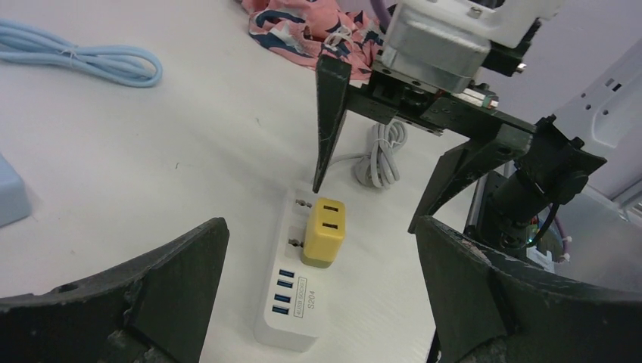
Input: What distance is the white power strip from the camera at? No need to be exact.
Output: Roughly 24 centimeters
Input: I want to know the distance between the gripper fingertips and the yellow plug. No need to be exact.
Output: Roughly 11 centimeters
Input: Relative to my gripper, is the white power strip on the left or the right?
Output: Left
